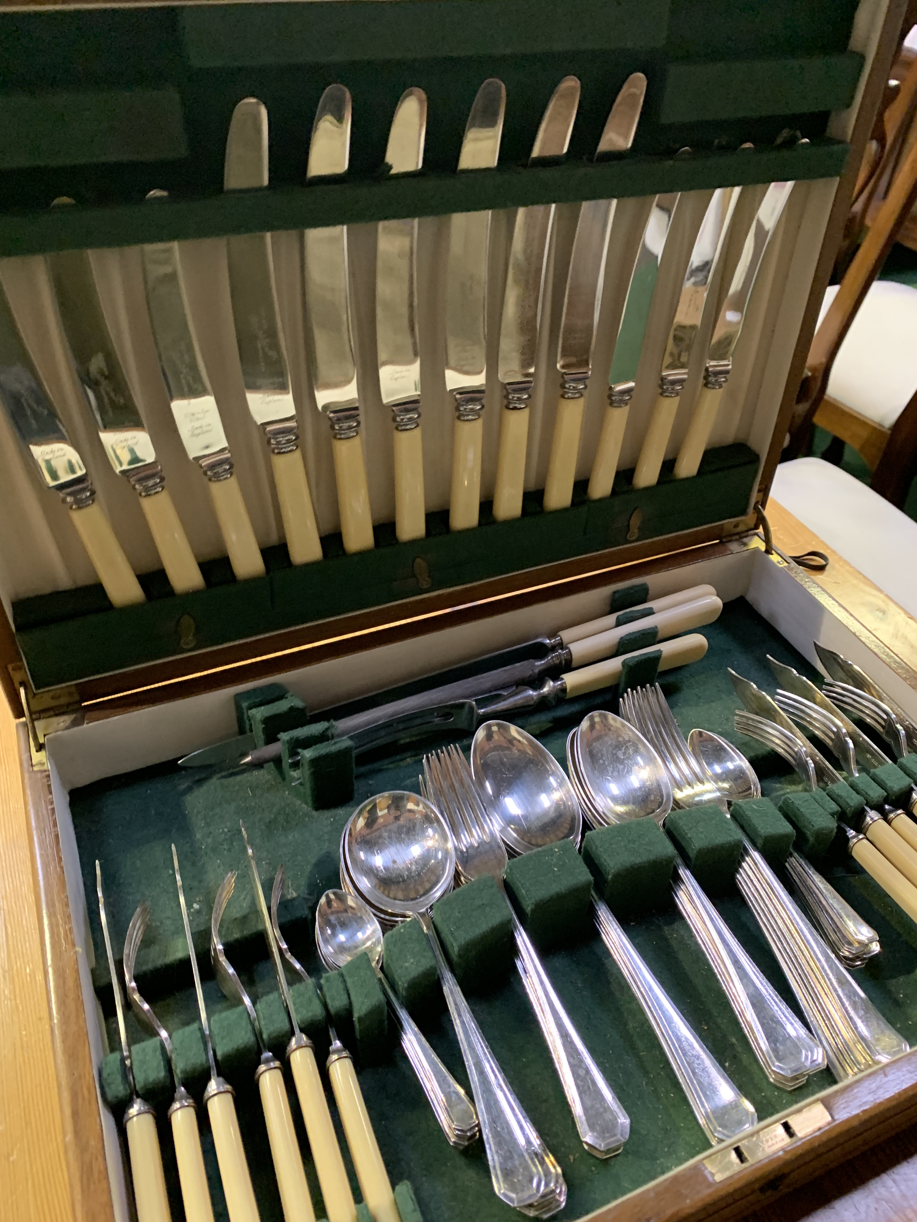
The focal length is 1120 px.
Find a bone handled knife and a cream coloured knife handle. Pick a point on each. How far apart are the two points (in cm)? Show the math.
Bone handled knife: at (336, 323), depth ≈ 53.5 cm
Cream coloured knife handle: at (652, 621), depth ≈ 67.4 cm
Difference across the image ≈ 22.7 cm
Depth difference = 67.4 − 53.5 = 13.9 cm
Total distance = √(difference across the image² + depth difference²) = √(22.7² + 13.9²) = 26.6 cm
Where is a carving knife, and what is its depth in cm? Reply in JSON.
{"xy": [479, 682], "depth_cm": 64.1}
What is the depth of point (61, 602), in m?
0.56
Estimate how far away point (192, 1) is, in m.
0.45
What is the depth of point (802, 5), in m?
0.54
